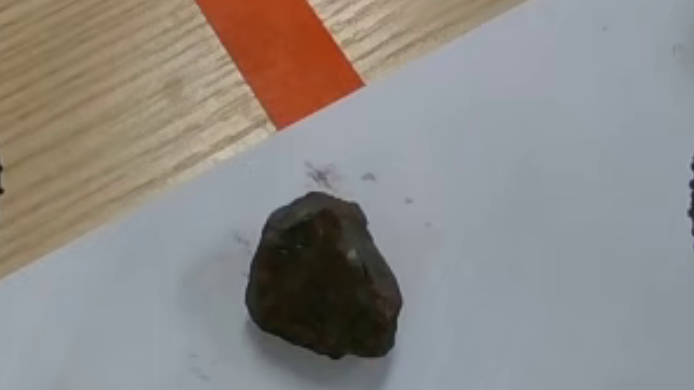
In camera coordinates, the dark rock has a depth of 148 millimeters.
The real width of the dark rock is roughly 25 millimeters.
